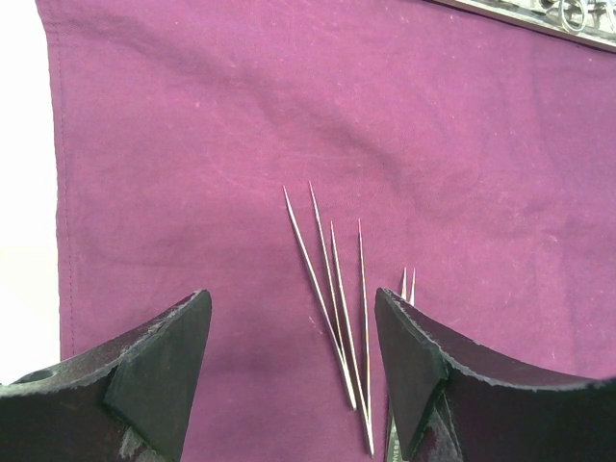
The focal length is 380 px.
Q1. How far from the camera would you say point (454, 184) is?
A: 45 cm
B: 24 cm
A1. B

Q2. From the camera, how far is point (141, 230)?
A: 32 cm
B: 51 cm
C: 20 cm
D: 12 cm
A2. C

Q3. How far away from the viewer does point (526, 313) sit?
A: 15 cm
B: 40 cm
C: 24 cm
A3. C

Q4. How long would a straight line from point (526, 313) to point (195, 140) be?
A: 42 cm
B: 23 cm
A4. B

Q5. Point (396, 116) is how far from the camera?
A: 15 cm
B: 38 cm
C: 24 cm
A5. C

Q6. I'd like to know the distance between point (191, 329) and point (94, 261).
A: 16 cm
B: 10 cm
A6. B

